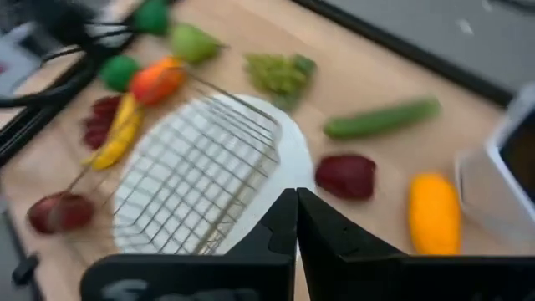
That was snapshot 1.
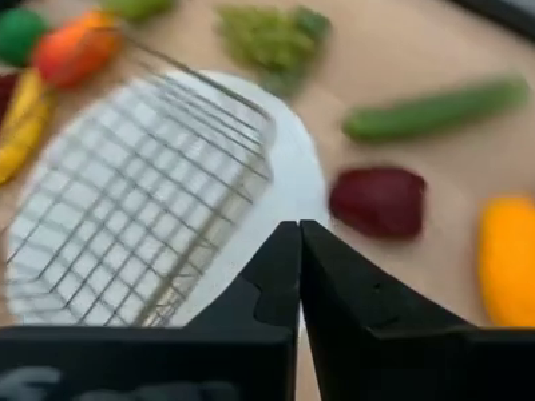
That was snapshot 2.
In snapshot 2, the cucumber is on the right.
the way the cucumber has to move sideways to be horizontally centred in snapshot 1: left.
